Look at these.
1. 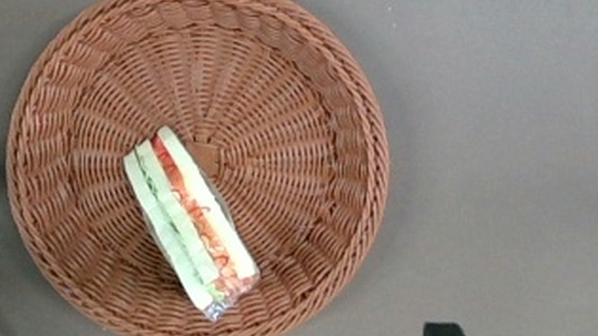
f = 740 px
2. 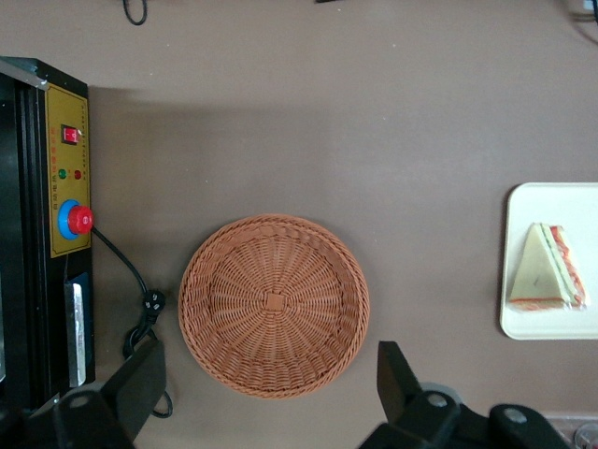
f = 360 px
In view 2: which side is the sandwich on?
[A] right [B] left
A

